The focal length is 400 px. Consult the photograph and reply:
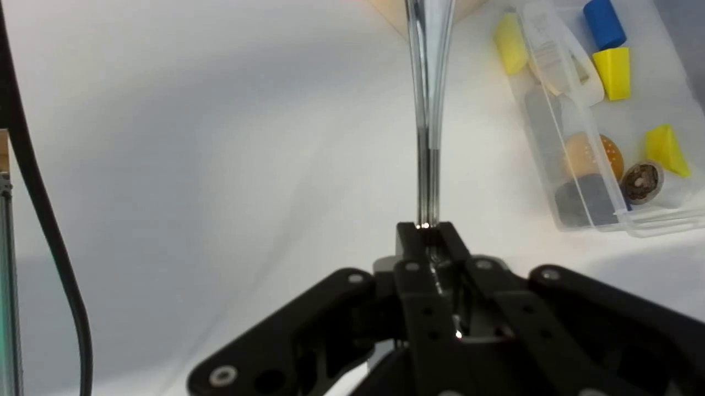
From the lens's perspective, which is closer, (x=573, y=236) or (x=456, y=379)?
(x=456, y=379)

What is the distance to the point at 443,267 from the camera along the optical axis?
0.148 meters

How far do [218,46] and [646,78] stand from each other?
529 millimetres

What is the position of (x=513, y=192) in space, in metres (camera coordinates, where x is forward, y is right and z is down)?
(0.443, 0.173, -0.009)

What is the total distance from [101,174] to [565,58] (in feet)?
1.658

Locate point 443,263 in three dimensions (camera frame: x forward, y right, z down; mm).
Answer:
(148, 32, 23)

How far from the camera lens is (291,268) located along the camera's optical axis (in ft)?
1.232

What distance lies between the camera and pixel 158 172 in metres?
0.375

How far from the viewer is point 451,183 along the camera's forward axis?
0.432 meters

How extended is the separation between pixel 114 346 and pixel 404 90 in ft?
1.216

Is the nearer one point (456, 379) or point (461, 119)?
point (456, 379)

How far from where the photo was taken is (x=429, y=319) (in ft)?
0.310

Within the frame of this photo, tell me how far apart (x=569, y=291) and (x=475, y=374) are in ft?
0.163

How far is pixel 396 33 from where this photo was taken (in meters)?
0.472

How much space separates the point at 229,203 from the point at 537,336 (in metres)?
0.333

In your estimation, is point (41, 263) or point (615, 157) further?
point (615, 157)

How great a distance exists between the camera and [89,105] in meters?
0.378

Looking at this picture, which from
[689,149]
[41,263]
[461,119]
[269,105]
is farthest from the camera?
[689,149]

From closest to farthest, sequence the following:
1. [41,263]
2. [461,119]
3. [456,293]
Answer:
[456,293], [41,263], [461,119]

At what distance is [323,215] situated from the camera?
395mm

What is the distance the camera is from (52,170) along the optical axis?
0.357 metres

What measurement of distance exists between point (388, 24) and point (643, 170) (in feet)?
1.072

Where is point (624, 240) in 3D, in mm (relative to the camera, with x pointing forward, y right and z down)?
(456, 304, 46)
